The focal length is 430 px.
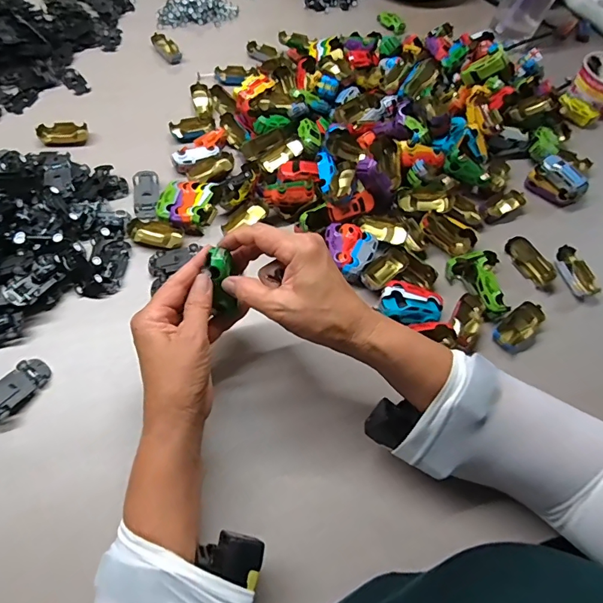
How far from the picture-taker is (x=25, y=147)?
0.510 meters

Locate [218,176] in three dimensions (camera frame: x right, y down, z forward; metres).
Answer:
(-0.107, -0.160, 0.524)

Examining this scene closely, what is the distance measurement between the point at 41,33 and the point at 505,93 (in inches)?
27.62

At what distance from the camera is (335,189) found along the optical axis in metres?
0.520

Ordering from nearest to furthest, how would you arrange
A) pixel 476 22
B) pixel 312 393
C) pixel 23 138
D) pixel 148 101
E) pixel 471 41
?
pixel 312 393
pixel 23 138
pixel 148 101
pixel 471 41
pixel 476 22

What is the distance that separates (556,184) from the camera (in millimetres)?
596

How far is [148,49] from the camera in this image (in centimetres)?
65.2

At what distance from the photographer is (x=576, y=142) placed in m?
0.644

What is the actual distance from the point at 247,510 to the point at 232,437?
5.8 centimetres

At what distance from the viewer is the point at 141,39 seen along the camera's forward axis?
66.0cm

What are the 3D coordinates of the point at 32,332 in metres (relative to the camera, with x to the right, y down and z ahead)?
(-0.272, 0.030, 0.411)

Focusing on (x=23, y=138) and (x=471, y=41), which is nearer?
(x=23, y=138)

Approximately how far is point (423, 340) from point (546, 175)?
0.389 metres

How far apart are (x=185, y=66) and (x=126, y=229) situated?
13.70 inches

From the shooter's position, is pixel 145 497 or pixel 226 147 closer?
pixel 145 497

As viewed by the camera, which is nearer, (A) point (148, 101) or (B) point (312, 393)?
(B) point (312, 393)

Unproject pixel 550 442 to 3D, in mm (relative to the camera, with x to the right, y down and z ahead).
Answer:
(183, 103, 355)

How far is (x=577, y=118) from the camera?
687 millimetres

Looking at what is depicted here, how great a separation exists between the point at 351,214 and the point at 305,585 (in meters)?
0.369

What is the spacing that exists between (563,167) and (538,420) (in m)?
0.401

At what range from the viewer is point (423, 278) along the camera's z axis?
521 mm

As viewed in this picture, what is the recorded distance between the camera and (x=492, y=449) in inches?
13.95

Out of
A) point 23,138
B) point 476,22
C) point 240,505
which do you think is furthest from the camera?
point 476,22
